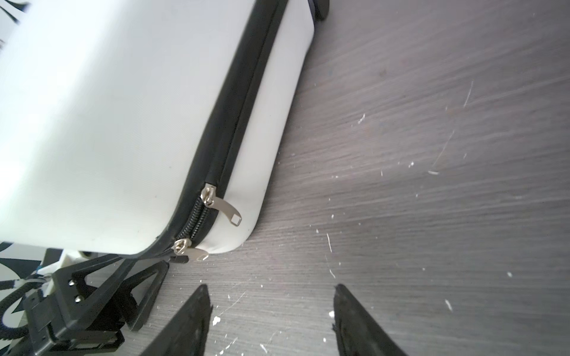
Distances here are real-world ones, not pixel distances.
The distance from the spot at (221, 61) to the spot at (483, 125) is 22.2 centimetres.
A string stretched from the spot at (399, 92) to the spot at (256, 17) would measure 16.5 centimetres.
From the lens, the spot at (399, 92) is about 21.7 centimetres away.
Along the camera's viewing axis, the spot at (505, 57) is 18.1 centimetres out.
